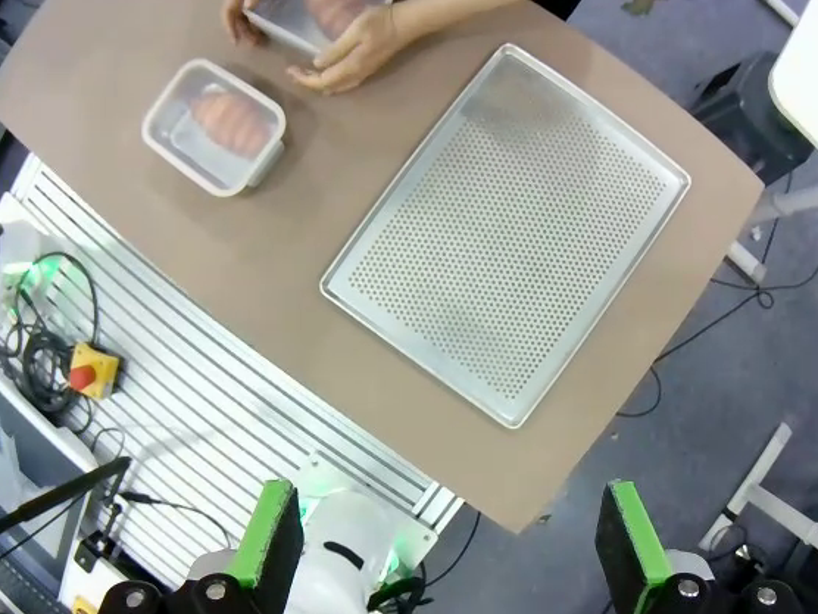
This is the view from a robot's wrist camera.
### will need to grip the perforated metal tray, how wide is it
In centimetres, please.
I'd say 30.9 centimetres.

